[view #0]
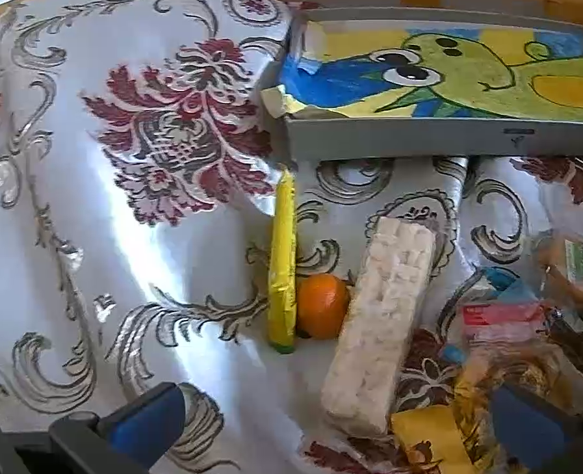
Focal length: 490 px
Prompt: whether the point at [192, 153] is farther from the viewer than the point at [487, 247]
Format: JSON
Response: {"answer": true}

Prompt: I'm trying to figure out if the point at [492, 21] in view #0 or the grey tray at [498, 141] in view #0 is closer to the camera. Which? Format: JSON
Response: {"answer": "grey tray at [498, 141] in view #0"}

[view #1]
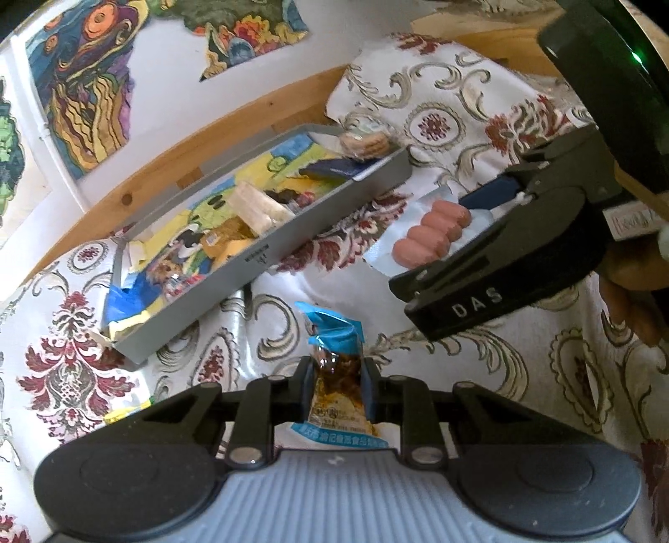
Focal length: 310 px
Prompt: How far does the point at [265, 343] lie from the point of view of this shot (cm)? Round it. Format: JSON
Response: {"answer_cm": 24}

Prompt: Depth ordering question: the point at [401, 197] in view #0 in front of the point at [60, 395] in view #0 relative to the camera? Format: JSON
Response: {"answer": false}

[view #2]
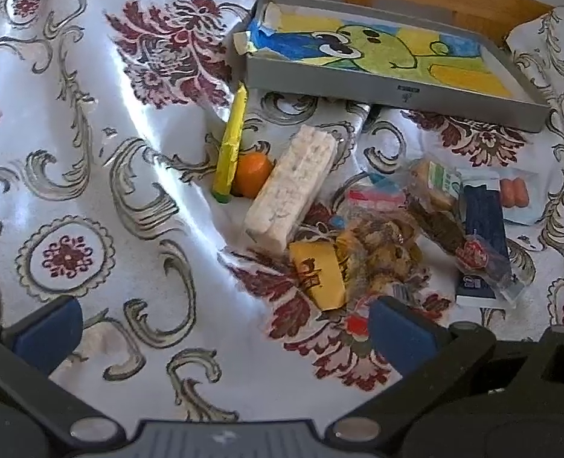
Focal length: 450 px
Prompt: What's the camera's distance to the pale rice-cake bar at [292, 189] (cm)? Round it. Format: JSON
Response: {"answer_cm": 34}

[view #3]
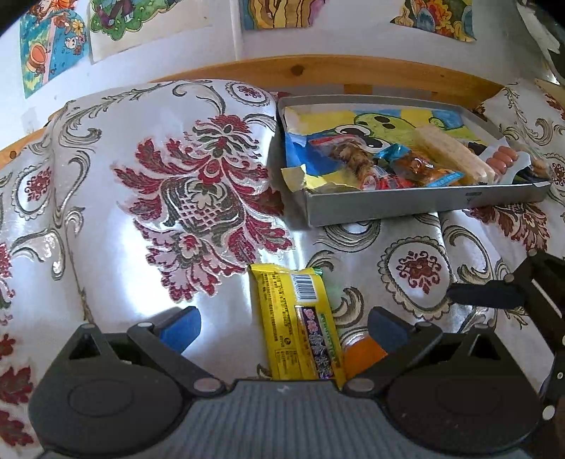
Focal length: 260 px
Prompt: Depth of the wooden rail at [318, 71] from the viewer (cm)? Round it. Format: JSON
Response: {"answer_cm": 36}

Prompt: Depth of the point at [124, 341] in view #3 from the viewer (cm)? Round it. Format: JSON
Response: {"answer_cm": 8}

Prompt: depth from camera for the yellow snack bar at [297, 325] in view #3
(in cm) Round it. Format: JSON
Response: {"answer_cm": 16}

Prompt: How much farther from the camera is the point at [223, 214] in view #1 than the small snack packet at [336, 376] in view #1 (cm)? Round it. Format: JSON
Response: {"answer_cm": 25}

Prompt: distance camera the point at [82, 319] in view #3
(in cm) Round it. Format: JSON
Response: {"answer_cm": 13}

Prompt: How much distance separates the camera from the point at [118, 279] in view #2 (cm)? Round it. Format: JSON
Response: {"answer_cm": 27}

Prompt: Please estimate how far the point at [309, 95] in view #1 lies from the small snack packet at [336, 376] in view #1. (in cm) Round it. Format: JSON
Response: {"answer_cm": 50}

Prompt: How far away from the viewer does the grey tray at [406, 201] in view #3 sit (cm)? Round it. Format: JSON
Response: {"answer_cm": 21}

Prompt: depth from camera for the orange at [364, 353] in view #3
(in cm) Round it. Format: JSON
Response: {"answer_cm": 14}

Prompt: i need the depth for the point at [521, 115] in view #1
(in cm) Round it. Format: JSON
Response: {"answer_cm": 23}

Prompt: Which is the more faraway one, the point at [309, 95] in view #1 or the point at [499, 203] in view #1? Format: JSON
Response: {"answer": "point at [309, 95] in view #1"}

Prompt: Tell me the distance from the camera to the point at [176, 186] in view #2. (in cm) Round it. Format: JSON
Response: {"answer_cm": 33}

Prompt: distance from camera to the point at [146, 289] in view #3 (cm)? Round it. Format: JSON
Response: {"answer_cm": 14}

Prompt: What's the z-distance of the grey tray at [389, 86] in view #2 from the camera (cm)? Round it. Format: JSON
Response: {"answer_cm": 43}

